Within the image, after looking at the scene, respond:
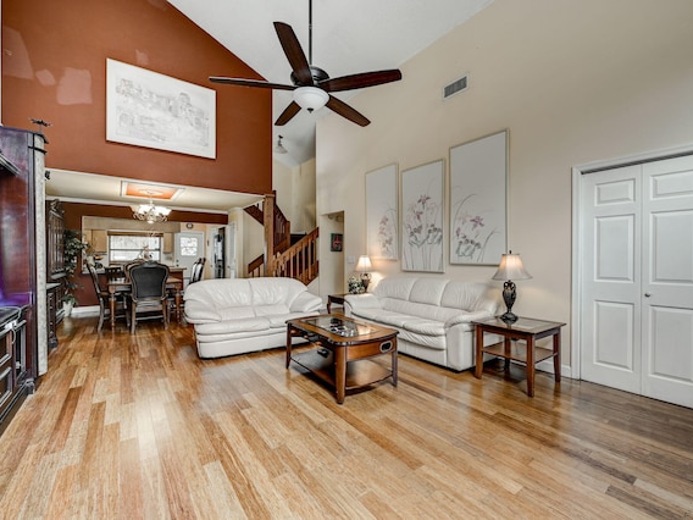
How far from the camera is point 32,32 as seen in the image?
4516 mm

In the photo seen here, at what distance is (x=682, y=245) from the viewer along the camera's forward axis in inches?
101

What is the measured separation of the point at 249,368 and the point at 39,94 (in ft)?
14.9

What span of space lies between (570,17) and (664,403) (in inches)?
142

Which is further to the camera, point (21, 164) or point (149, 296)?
point (149, 296)

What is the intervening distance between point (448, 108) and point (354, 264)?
3.11 meters

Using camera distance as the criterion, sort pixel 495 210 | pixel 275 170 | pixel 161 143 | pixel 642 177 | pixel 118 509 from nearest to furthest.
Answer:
pixel 118 509 < pixel 642 177 < pixel 495 210 < pixel 161 143 < pixel 275 170

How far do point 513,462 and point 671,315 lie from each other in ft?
6.49

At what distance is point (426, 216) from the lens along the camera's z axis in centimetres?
485

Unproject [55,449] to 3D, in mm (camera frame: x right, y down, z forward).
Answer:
(-1782, 1165, 2118)

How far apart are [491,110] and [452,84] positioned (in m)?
0.78

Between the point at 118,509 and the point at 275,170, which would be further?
the point at 275,170

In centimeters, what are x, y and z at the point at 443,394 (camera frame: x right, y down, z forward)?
(85, 117, 287)

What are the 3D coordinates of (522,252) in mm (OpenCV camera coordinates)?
(1956, -88, 3636)

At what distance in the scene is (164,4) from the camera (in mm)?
5531

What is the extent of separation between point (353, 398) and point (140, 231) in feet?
30.5

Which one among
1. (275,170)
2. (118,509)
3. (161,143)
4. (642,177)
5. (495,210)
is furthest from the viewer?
(275,170)

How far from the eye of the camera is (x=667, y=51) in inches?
103

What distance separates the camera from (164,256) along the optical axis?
1056 centimetres

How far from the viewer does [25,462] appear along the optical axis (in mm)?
1993

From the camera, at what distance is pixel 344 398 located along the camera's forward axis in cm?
279

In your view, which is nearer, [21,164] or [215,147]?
[21,164]

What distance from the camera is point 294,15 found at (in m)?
4.81
